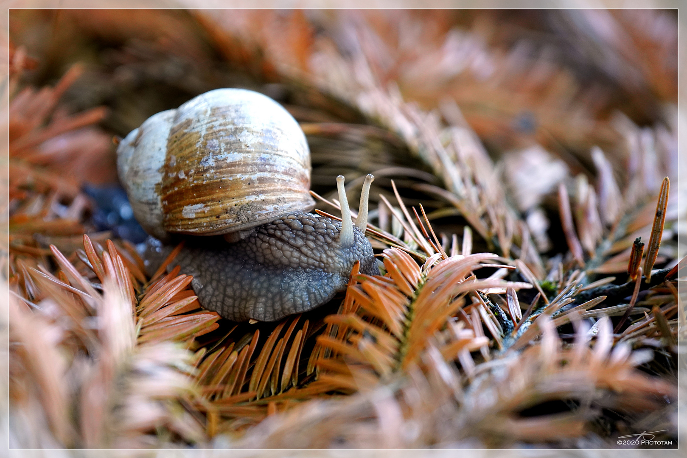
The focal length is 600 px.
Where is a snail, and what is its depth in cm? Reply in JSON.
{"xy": [240, 206], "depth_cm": 12.1}
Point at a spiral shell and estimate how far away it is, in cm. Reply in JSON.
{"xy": [216, 166], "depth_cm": 12.0}
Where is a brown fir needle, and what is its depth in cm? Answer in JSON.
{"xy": [657, 229], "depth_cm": 10.3}
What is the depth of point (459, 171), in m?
0.139
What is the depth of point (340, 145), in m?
0.151
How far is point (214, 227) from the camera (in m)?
0.123
